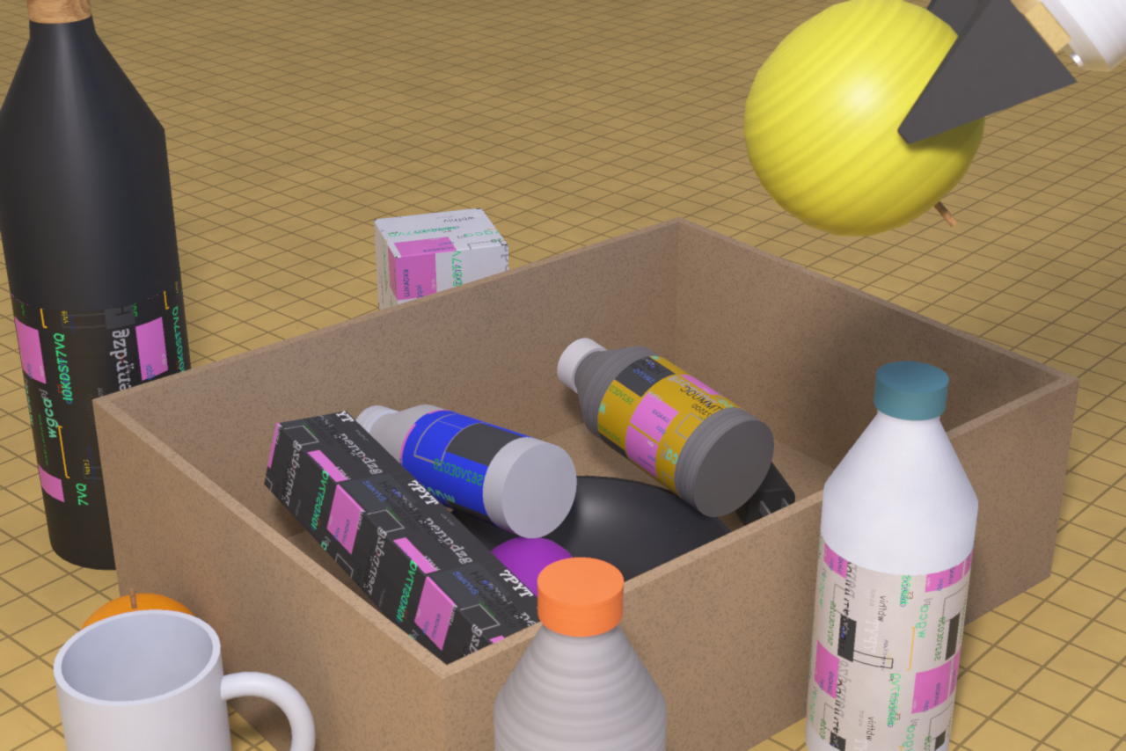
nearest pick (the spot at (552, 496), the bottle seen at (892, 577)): The bottle seen at (892, 577).
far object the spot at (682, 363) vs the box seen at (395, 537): The spot at (682, 363).
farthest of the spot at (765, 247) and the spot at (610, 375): The spot at (765, 247).
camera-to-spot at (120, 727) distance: 0.672 m.
